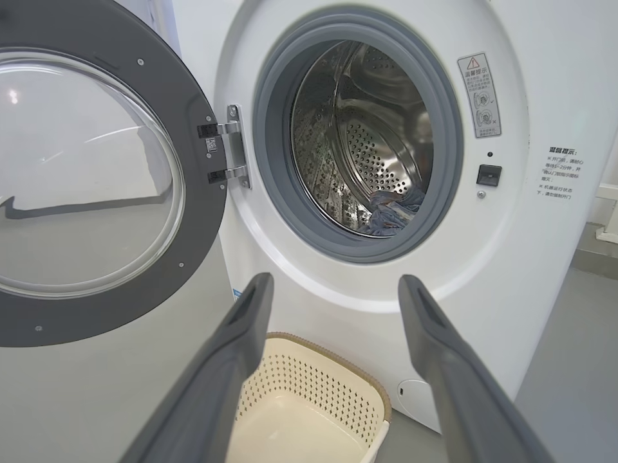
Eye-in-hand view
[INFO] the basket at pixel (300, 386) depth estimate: 59.2cm
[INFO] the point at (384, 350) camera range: 49.9cm
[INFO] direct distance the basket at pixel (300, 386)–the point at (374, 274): 27.4cm
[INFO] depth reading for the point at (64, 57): 36.8cm
